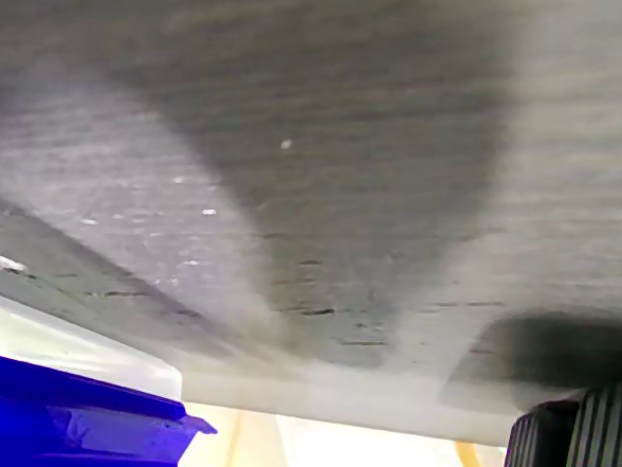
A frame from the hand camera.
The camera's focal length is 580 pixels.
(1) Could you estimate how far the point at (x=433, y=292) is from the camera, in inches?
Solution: 3.6
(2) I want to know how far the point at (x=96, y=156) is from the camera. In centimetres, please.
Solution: 5.8
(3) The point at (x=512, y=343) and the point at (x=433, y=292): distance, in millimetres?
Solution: 34
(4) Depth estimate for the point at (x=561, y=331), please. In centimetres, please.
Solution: 10.5
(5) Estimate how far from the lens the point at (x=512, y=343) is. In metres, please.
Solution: 0.117
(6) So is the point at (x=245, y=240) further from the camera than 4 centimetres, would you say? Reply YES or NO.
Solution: YES
